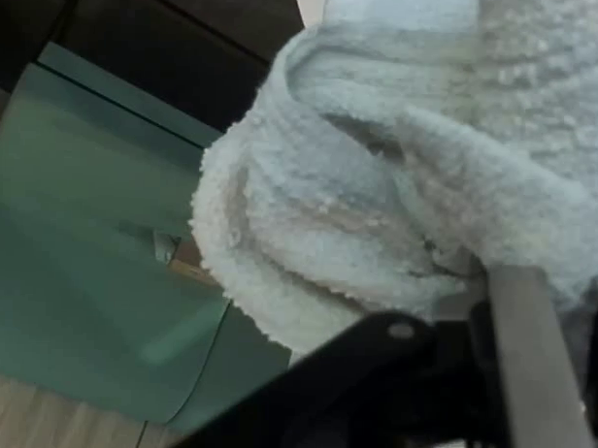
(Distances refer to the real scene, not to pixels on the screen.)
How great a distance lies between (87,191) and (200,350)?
1.783 ft

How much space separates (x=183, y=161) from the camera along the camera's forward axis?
176.1cm

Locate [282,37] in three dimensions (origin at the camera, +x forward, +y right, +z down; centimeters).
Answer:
(185.8, -4.0, -48.9)

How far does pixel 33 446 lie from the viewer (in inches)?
82.07

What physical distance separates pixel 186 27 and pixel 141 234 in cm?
57.8

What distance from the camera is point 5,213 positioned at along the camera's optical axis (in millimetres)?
1999

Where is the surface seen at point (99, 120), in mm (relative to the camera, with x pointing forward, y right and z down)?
(1677, -444, -236)

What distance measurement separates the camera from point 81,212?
1996 millimetres

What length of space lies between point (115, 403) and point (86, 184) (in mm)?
625

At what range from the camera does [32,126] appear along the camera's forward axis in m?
1.688

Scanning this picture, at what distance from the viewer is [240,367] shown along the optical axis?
2073 mm

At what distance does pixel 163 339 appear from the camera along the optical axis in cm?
206.2

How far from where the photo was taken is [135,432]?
218.2 cm

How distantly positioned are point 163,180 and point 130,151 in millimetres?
118

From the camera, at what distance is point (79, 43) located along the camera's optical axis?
2032 mm

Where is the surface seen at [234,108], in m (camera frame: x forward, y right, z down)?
(2.123, -0.185, -0.343)

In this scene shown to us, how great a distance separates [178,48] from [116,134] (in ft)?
1.320

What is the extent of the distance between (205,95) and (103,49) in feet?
0.969
